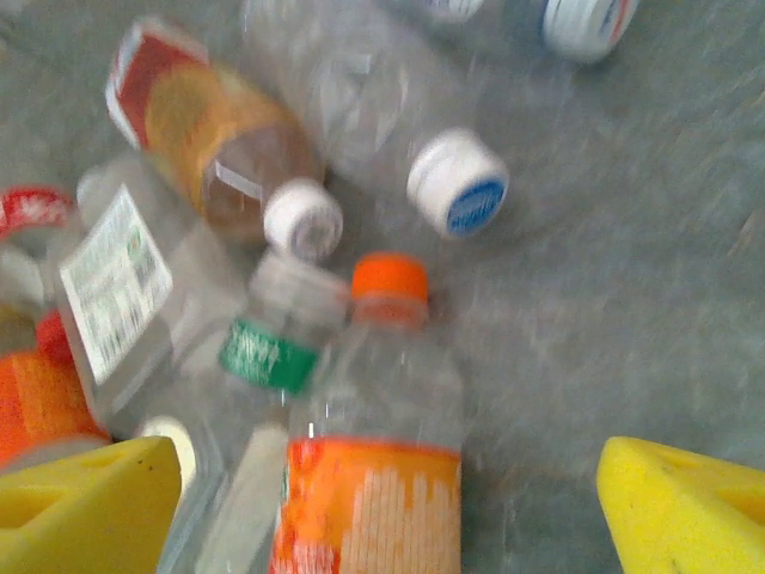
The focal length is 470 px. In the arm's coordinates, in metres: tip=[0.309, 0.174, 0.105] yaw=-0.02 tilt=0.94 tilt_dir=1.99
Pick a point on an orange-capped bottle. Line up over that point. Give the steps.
Orange-capped bottle: at (380, 407)
Going straight down, the gripper lands at: (511, 459)
Error right in the image ≈ -0.028 m
Error up in the image ≈ 0.015 m
Image right, in the arm's axes = (cos(yaw), sin(yaw)) = (cos(-0.02), sin(-0.02)) = (1.000, -0.020)
Image up, in the arm's axes = (-sin(yaw), cos(yaw)) = (0.020, 1.000)
Move = error right * image right + error up * image up = -0.028 * (1.000, -0.020) + 0.015 * (0.020, 1.000) = (-0.028, 0.016) m
Target = tip + move = (0.309, 0.174) + (-0.028, 0.016) = (0.281, 0.190) m
Length of the move = sqrt((-0.028)^2 + 0.016^2) = 0.032 m
Lined up before the move (within 0.02 m)? 0.032 >= 0.02, so no
